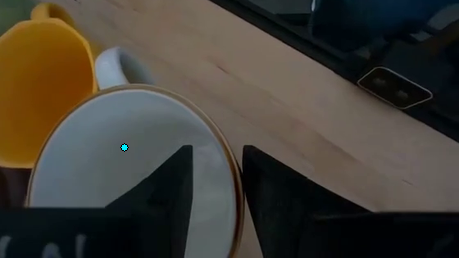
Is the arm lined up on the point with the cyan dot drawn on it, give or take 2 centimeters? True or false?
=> False
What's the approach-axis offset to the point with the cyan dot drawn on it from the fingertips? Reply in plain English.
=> About 1.7 centimeters.
